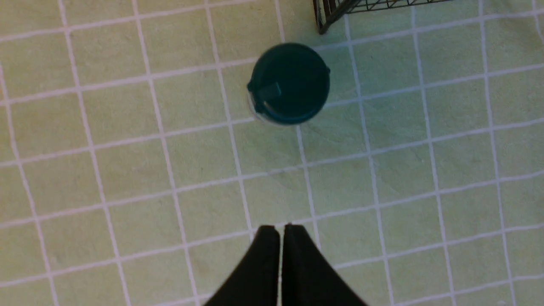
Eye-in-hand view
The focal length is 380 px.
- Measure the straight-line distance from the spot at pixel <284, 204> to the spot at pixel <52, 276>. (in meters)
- 0.170 meters
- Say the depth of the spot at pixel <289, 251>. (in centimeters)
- 9.8 centimeters
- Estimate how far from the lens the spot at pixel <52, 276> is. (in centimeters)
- 26.9 centimeters
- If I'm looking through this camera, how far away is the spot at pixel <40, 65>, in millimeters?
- 260 millimeters
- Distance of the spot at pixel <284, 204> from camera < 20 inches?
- yes
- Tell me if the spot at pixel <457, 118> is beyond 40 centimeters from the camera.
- no
